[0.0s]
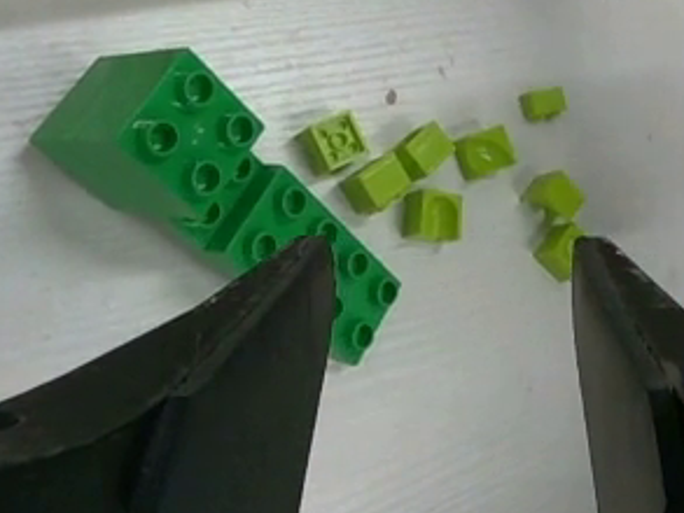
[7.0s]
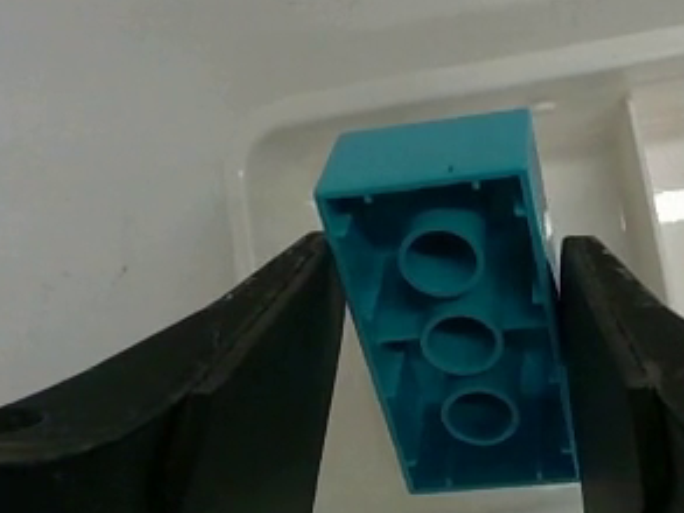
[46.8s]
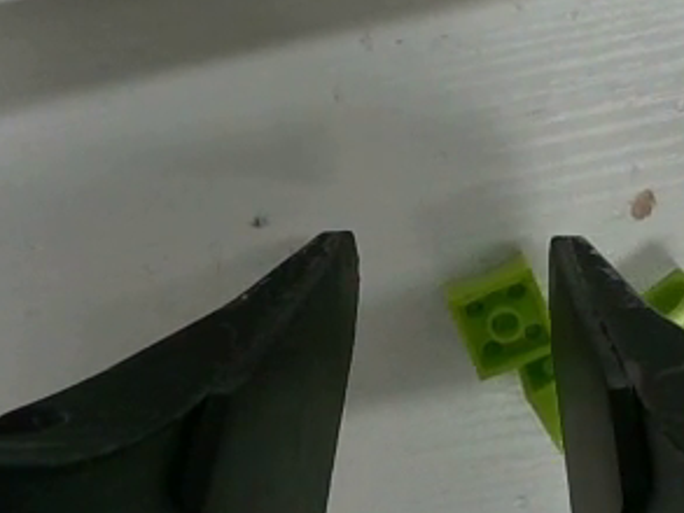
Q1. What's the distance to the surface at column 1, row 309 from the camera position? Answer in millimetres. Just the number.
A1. 178

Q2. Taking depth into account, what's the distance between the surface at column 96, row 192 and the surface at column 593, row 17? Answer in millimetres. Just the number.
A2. 94

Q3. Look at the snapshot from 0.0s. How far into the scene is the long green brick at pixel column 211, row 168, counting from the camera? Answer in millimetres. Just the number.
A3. 241

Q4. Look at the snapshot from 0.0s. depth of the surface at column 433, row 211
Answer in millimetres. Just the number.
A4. 313

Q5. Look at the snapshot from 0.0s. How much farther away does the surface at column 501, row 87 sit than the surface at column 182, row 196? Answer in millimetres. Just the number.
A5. 103

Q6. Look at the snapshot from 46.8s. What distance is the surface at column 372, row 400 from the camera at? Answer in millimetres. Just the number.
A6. 177

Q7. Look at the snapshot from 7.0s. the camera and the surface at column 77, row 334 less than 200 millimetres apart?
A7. No.

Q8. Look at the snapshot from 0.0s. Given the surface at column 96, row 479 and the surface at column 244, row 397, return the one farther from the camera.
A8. surface at column 244, row 397

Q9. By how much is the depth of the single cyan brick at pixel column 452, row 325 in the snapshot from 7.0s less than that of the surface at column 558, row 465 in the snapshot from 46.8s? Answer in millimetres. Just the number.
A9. 30

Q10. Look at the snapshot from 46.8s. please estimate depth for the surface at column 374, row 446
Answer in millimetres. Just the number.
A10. 179

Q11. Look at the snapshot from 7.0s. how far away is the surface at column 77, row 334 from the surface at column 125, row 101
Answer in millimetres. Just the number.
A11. 68

